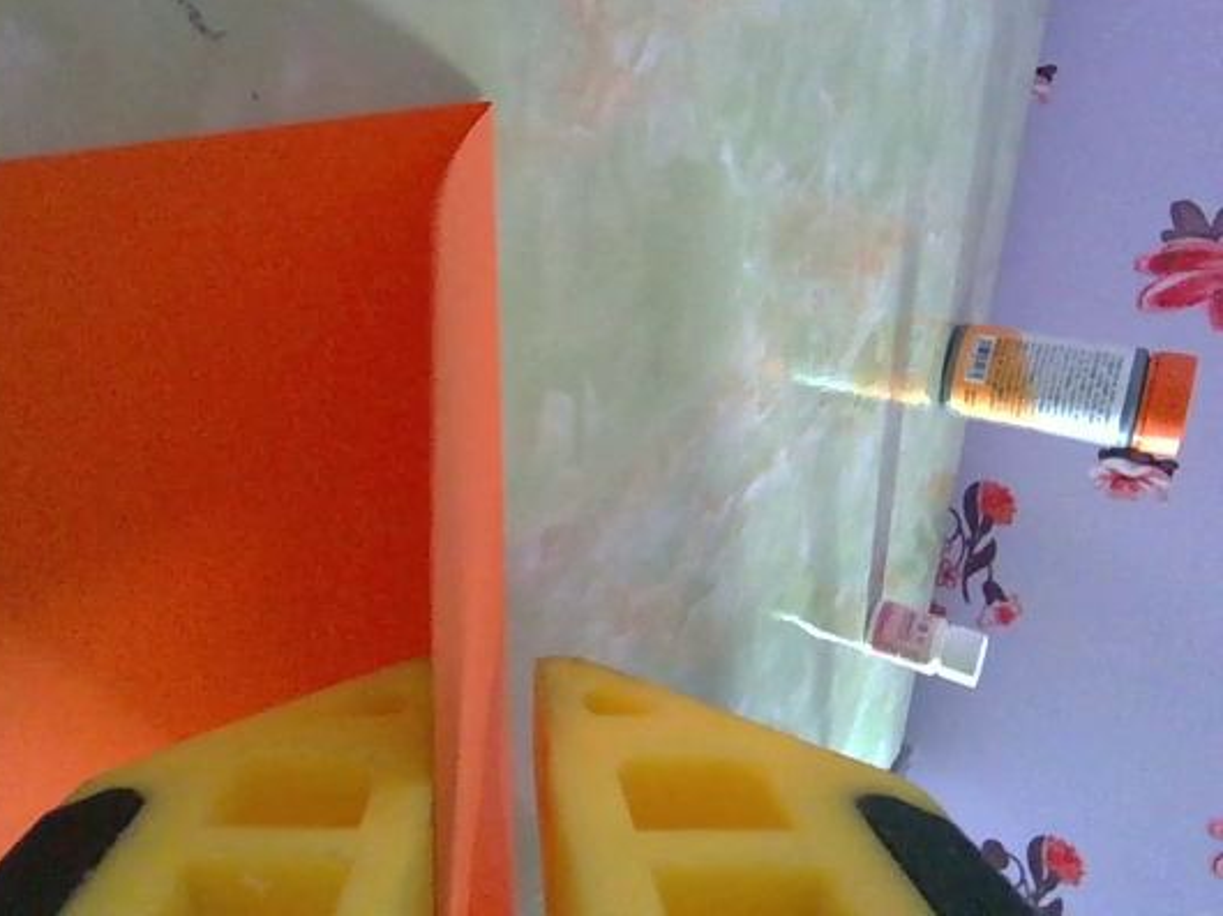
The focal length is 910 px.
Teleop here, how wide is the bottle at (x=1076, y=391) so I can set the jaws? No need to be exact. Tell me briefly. Something like 5cm.
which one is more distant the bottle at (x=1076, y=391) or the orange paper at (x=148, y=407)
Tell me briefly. The bottle is further.
